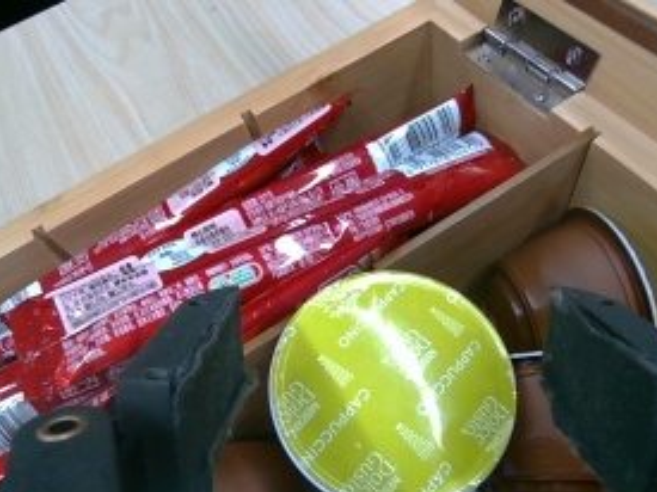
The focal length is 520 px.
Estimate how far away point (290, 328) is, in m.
0.117
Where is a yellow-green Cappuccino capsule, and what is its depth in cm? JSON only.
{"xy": [393, 388], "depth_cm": 11.0}
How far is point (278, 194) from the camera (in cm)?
14.9
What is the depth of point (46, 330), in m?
0.124
